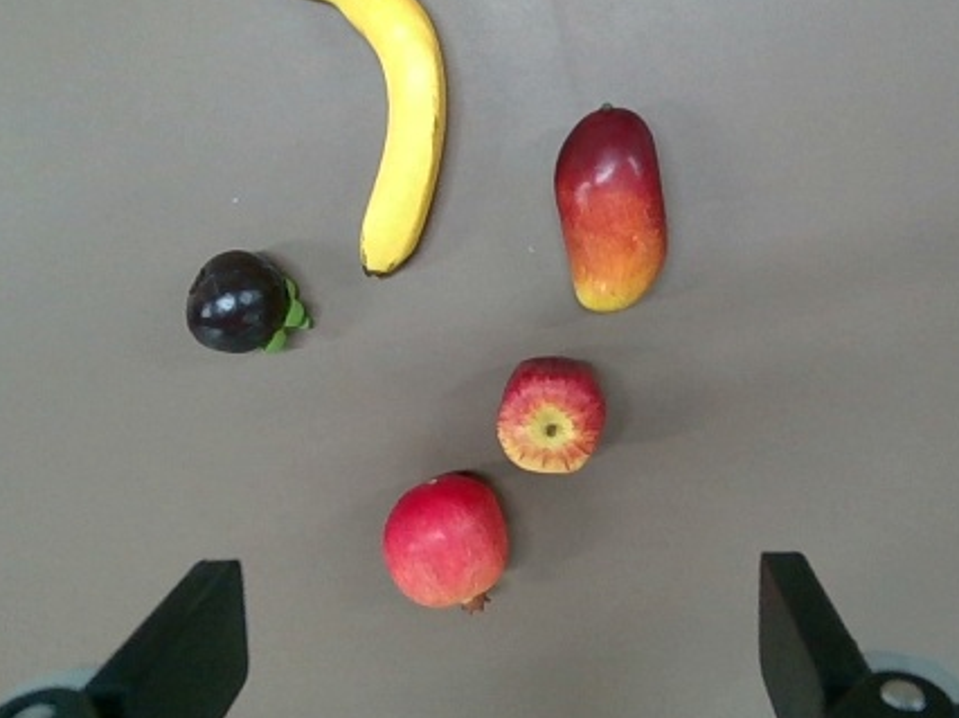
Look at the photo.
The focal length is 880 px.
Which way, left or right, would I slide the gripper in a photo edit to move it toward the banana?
left

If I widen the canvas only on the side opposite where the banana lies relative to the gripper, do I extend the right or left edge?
right

